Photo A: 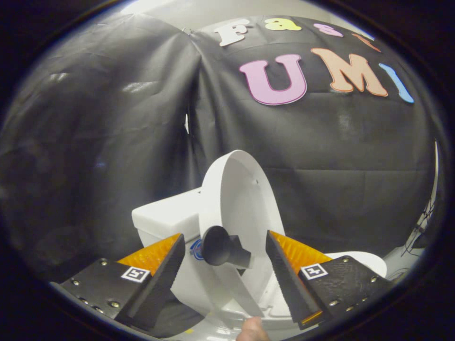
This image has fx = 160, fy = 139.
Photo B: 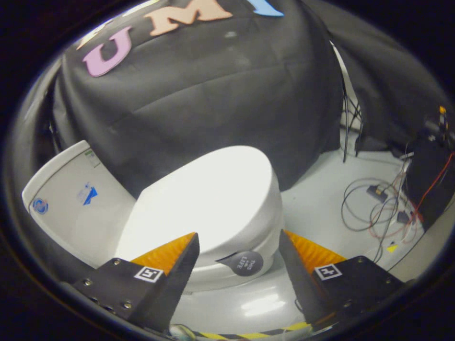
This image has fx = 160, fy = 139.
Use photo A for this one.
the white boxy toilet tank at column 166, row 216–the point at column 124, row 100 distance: 56.2 cm.
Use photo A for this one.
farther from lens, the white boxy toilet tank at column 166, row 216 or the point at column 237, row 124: The point at column 237, row 124.
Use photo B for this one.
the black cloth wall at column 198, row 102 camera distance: 57.4 cm.
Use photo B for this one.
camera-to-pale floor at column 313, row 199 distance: 60.4 cm.
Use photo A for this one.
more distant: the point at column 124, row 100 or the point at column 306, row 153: The point at column 306, row 153.
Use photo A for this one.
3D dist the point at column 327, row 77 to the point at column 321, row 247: 94.5 cm.
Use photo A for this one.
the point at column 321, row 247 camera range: 57.5 cm.
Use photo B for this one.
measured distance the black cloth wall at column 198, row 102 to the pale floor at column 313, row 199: 67.1 cm.
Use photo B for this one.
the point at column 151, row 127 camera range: 61.1 cm.
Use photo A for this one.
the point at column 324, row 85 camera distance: 50.5 cm.
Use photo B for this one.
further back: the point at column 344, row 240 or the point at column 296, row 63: The point at column 296, row 63.
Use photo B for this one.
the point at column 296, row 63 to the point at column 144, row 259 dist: 80.6 cm.
